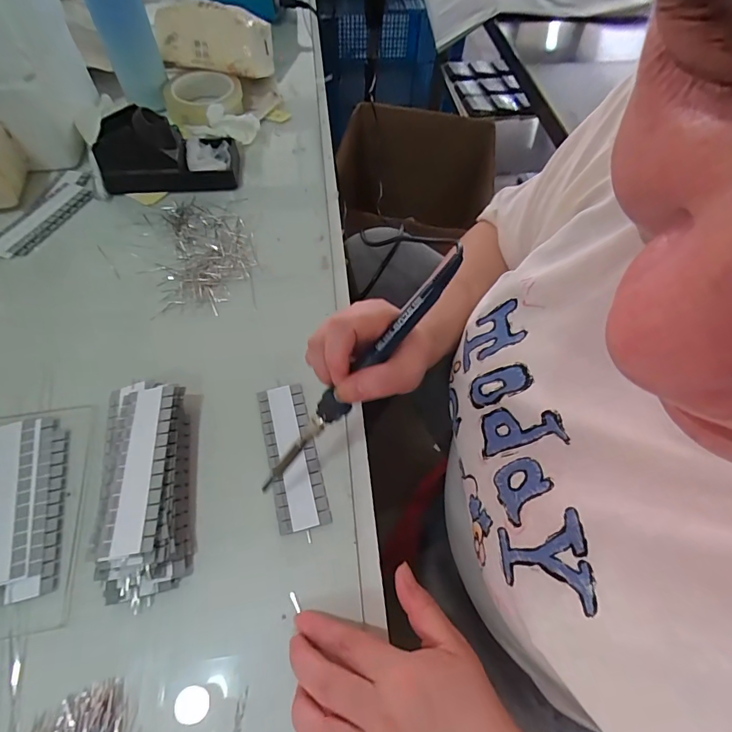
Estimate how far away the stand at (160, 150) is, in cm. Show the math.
Edges: (91, 151), (236, 145)
True size ≈ 17.4 cm
Size in pixels = √((236 − 91)² + (151 − 145)²) = 145 px
Focal length ≈ 430 px
Distance = focal length × true size ÷ size in pixels = 430 × 17.4 ÷ 145 = 51.6 cm
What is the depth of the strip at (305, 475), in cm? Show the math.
Edges: (275, 387), (307, 531)
True size ≈ 12.3 cm
Size in pixels = √((307 − 275)² + (531 − 387)²) = 148 px
Distance = focal length × true size ÷ size in pixels = 430 × 12.3 ÷ 148 = 35.7 cm
